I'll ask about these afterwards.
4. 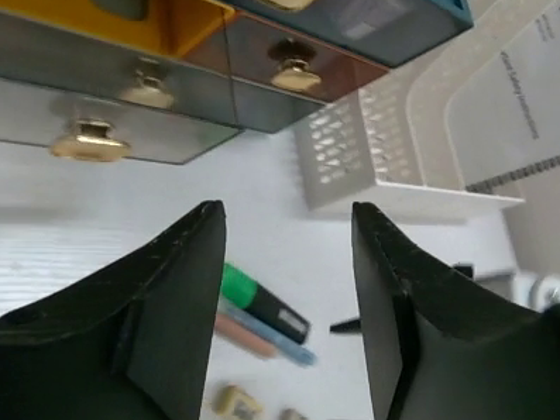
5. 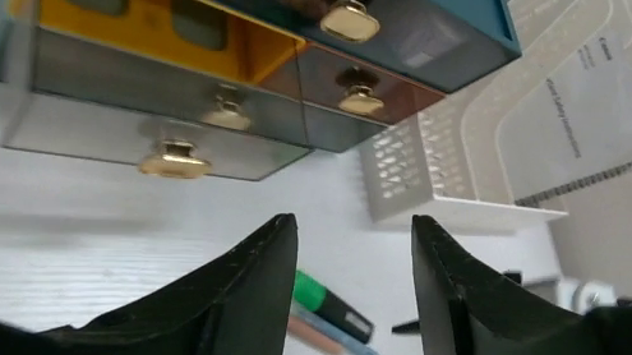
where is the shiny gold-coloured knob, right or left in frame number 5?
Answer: left
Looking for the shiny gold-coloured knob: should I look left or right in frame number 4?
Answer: left
